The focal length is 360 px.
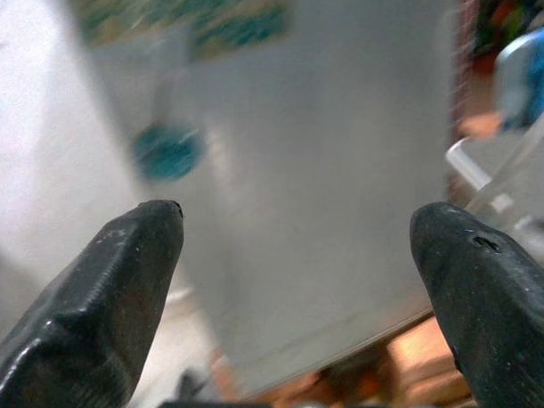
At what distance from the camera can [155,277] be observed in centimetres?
8.1

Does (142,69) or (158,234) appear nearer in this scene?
(158,234)

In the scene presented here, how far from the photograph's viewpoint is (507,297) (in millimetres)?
63

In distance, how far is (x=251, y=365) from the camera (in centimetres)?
62.5

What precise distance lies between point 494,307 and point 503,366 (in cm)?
1.0

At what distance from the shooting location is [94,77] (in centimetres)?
35.1

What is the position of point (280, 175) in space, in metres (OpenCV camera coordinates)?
(0.011, -0.037, 0.468)

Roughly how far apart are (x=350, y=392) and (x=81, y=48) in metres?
0.858

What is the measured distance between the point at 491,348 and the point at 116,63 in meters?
0.380

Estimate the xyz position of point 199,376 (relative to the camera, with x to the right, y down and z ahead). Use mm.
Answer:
(-191, 455, 959)

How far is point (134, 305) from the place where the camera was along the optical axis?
0.231 ft

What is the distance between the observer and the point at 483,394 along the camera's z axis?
0.071 meters

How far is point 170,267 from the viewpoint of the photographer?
9.5 cm

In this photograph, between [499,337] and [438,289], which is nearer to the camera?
[499,337]

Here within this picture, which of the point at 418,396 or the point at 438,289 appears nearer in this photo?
the point at 438,289

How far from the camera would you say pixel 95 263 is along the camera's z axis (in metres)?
0.066

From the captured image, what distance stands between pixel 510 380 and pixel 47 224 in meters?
1.000

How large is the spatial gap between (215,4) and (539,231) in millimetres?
516

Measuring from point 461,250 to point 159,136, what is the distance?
36.4 cm

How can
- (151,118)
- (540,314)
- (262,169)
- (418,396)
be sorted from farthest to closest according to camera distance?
(418,396) > (262,169) > (151,118) > (540,314)

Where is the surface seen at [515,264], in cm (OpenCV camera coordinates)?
(4.6, 1.1, 6.8)

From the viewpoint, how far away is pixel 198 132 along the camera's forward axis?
0.405 m

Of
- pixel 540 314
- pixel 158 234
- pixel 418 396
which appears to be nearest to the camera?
pixel 540 314
